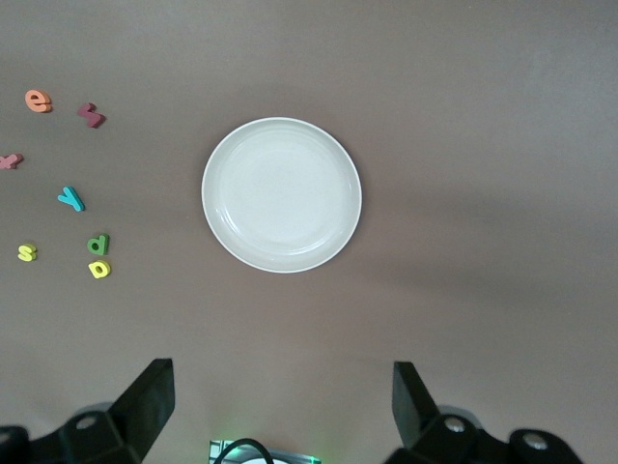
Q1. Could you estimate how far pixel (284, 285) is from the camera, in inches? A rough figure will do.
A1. approx. 21in

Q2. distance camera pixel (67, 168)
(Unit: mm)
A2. approx. 494mm

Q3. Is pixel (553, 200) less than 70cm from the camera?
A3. yes

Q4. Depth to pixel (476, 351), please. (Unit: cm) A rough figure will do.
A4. approx. 55cm

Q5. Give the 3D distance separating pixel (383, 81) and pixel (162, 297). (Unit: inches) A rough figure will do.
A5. approx. 17in

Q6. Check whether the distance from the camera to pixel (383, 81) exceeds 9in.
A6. yes

